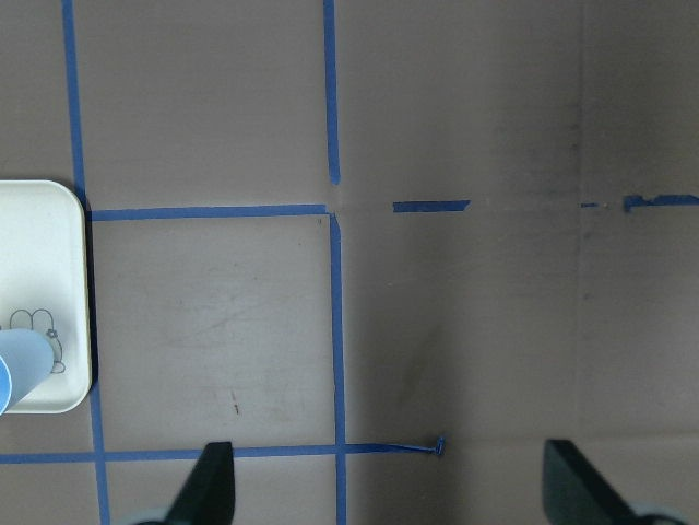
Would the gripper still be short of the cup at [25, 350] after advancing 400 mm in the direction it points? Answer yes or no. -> No.
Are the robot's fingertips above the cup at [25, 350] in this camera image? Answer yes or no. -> No.
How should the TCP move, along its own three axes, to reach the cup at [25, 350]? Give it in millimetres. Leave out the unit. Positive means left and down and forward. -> [302, 49, 284]
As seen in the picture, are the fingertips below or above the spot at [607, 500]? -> Above.
